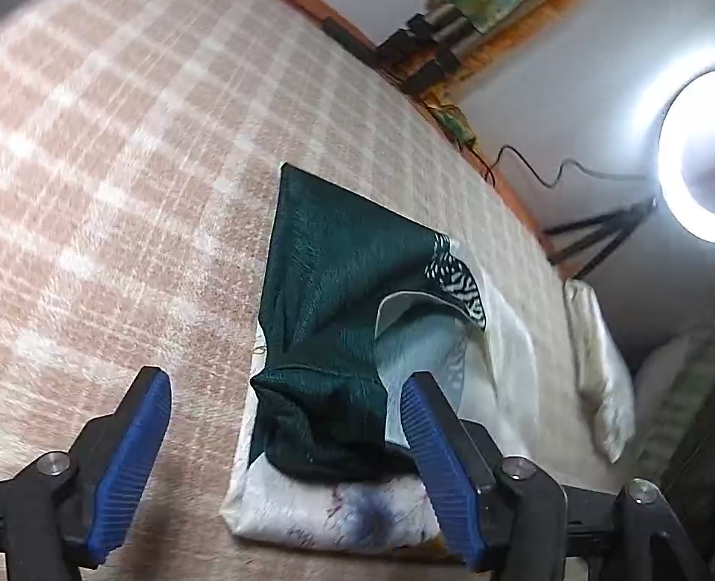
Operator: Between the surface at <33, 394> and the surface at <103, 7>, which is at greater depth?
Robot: the surface at <103, 7>
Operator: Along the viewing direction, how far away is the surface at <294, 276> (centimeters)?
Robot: 22.0 cm
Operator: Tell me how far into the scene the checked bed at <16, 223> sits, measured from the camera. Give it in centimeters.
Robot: 13.8 cm
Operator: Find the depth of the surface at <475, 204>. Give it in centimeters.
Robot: 48.1 cm
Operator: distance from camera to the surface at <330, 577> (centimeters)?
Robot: 18.7 cm
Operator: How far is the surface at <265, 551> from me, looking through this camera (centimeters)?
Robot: 16.8 cm
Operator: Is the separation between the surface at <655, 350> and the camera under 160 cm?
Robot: yes
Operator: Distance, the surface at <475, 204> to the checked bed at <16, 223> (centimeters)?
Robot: 43.5 cm
